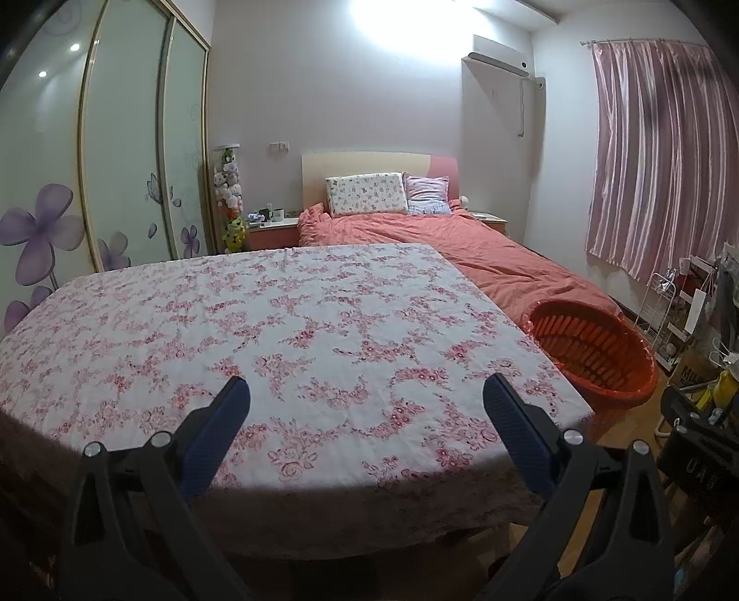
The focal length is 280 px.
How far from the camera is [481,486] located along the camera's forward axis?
194mm

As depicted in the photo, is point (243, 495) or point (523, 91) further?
point (523, 91)

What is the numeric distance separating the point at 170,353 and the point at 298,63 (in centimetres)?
262.0

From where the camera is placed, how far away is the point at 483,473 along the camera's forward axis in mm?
189

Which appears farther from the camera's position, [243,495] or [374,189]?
[374,189]

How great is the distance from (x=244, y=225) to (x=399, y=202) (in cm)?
133.1

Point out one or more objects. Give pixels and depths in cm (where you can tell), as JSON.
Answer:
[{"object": "table", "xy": [286, 323], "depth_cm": 37.0}, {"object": "wardrobe", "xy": [115, 162]}]

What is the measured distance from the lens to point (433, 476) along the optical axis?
18.2cm

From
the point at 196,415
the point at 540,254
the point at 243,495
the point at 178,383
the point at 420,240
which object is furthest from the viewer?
the point at 540,254

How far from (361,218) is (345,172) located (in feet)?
1.661

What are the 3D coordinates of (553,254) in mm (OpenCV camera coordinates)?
(2029, -521, 2618)

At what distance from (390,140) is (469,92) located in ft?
3.414

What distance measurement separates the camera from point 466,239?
174.2cm

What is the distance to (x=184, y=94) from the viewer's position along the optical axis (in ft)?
4.270

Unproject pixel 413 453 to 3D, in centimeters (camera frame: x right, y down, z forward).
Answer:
(3.5, 12.0, 20.1)

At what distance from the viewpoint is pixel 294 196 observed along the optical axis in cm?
232.1

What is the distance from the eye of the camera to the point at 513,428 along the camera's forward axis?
84 millimetres

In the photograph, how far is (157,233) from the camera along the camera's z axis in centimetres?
130.4
